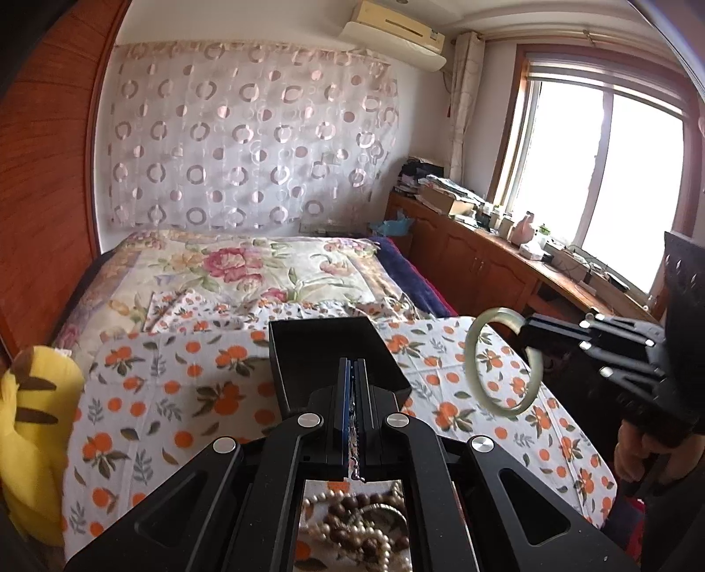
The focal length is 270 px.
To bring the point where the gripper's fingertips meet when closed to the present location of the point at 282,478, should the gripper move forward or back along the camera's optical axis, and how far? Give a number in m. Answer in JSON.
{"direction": "back", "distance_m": 0.077}

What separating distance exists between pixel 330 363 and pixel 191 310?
2.003 ft

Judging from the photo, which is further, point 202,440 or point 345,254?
point 345,254

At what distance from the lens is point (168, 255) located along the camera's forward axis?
968 mm

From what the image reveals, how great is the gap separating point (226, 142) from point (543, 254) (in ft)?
7.149

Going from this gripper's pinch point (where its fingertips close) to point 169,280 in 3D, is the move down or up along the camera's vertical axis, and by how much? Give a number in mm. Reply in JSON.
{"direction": "up", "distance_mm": 108}

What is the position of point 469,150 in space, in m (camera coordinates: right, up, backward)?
(0.971, 1.233, -1.850)

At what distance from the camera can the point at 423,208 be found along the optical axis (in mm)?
1888

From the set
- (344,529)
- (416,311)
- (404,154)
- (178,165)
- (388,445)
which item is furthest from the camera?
(404,154)

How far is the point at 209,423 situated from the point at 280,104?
2025 mm

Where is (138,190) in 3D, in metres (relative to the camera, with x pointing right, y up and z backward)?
(-1.564, 0.797, -1.405)

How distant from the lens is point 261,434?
0.239 meters

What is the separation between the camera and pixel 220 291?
883mm

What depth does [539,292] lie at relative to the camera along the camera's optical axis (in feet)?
3.785

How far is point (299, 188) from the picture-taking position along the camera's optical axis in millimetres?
1950

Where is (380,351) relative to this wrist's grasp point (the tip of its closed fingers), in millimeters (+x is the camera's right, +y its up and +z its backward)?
(33, -27, -186)

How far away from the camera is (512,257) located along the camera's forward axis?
126.9cm

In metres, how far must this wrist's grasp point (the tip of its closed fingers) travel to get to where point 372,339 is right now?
0.205

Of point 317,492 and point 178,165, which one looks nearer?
point 317,492

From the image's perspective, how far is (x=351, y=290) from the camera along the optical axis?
3.467 ft

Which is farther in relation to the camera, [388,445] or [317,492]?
[317,492]

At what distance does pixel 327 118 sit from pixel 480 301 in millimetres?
1678

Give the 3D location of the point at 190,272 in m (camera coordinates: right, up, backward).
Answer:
(-0.637, 0.106, -0.928)

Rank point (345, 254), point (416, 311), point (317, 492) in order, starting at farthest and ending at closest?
point (345, 254)
point (416, 311)
point (317, 492)

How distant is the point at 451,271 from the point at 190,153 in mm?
2000

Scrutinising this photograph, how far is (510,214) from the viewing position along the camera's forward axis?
5.384ft

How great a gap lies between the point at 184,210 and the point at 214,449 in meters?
2.126
